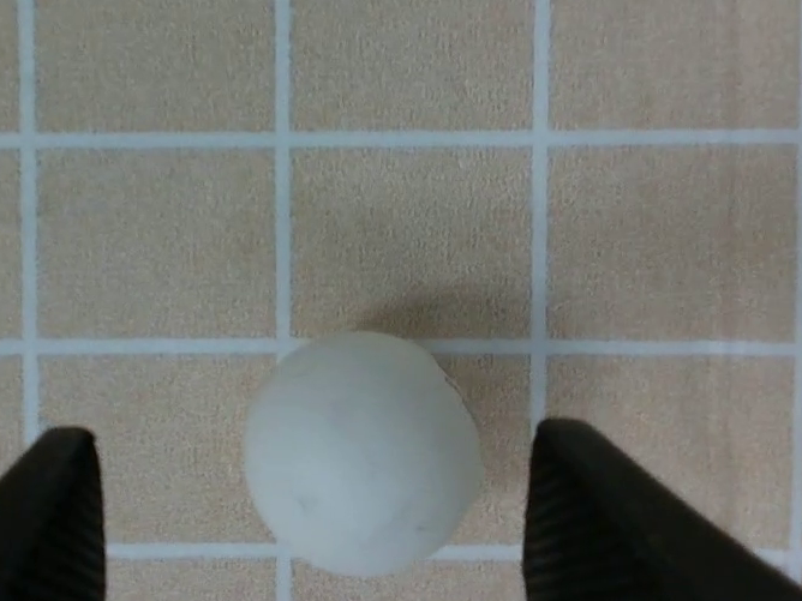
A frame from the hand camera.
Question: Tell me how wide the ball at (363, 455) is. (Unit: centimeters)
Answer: 3.8cm

